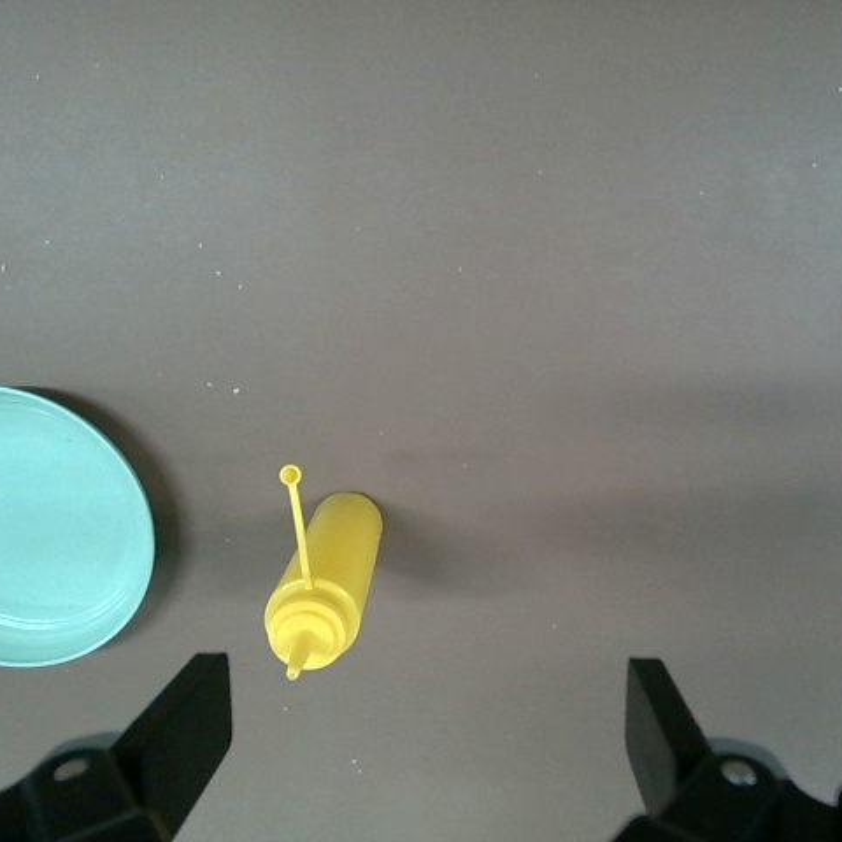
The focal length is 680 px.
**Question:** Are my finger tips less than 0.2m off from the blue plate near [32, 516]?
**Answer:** nope

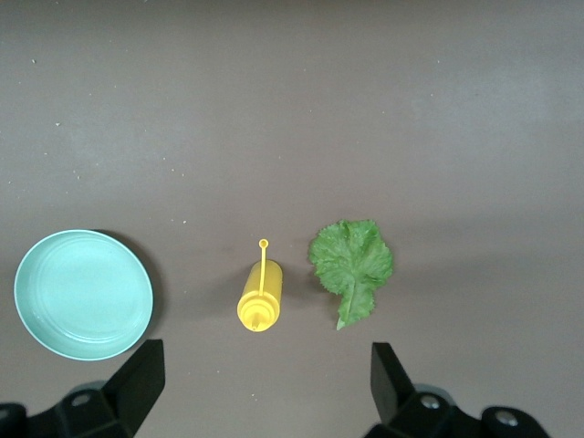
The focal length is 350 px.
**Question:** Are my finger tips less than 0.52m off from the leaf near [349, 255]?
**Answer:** yep

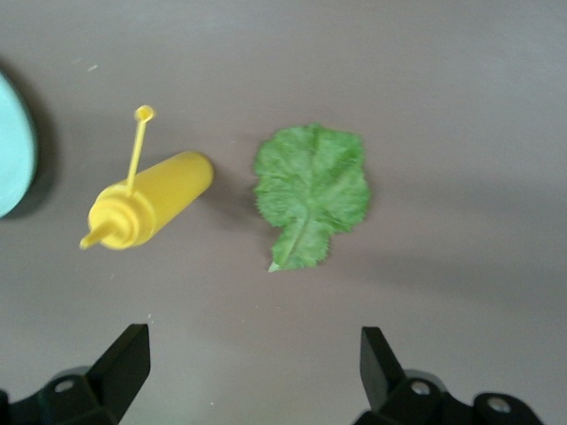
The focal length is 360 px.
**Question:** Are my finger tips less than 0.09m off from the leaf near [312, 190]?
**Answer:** nope

